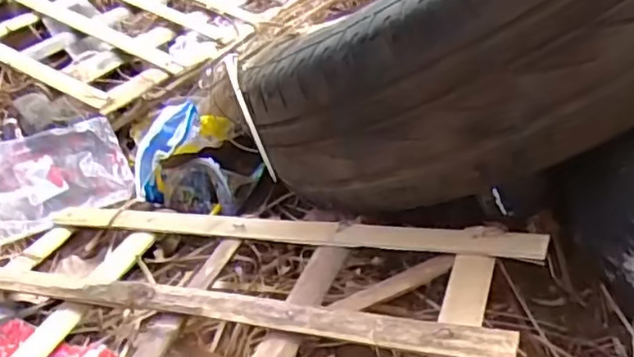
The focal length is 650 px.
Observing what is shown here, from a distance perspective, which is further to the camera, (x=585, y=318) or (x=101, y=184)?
(x=101, y=184)

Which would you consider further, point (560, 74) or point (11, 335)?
point (11, 335)

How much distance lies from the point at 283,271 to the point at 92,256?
219 millimetres

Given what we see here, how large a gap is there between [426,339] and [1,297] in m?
0.444

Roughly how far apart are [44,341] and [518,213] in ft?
1.616

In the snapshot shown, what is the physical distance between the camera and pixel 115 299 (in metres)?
0.590

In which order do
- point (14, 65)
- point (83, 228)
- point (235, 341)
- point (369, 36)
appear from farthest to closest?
point (14, 65) → point (83, 228) → point (235, 341) → point (369, 36)

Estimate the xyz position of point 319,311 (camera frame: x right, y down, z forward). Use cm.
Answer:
(0.2, 10.5, 51.6)

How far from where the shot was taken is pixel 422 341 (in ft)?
1.543

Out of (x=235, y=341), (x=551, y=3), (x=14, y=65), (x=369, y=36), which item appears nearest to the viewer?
(x=551, y=3)

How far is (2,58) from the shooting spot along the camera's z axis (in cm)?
83.2

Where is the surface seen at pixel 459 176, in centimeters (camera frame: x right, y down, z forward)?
(11.7, -0.2, 53.5)

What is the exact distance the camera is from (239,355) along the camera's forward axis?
22.78 inches

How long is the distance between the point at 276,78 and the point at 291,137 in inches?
2.23

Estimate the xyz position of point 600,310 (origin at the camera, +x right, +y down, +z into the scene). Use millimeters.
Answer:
(261, 122, 607)

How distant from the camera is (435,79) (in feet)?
1.607

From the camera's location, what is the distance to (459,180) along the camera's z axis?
53.7 centimetres

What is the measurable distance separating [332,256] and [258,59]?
0.715ft

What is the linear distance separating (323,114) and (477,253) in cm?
17.5

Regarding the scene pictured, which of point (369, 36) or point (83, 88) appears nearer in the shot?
point (369, 36)

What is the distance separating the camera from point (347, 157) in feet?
1.870

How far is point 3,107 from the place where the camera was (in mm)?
883

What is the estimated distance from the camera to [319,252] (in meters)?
0.599
